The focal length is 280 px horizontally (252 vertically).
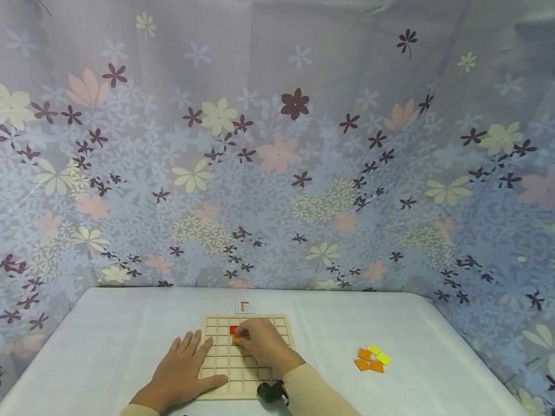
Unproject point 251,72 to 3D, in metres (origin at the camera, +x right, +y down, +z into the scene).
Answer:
(-0.049, -0.273, 0.506)

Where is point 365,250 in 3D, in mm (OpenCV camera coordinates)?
(247, 135, 824)

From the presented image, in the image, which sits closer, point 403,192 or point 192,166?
point 192,166

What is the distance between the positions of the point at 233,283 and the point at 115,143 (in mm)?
539

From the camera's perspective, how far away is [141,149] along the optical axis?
1.813 feet

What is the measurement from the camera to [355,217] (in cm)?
74.8

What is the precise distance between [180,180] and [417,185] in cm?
59.2

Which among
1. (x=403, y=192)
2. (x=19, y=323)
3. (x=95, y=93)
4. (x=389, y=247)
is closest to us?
(x=95, y=93)

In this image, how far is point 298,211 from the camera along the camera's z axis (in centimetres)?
68.7

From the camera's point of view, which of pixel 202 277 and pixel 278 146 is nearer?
pixel 278 146

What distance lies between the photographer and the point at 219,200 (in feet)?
2.134

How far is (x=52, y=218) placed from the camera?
0.544 meters

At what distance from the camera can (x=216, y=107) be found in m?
0.519

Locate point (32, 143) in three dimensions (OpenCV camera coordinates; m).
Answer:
(-0.456, -0.134, 0.472)

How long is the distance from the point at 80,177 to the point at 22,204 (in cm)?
13.8

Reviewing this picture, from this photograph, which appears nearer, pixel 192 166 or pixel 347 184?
pixel 192 166

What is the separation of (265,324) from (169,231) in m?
0.336

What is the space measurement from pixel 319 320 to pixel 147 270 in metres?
0.505

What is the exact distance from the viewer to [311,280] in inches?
33.77

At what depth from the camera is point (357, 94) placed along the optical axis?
571 mm

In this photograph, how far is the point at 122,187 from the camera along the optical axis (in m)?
0.601

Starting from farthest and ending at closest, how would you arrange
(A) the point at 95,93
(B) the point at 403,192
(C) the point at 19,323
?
1. (B) the point at 403,192
2. (C) the point at 19,323
3. (A) the point at 95,93

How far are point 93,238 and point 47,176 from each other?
23.6 centimetres
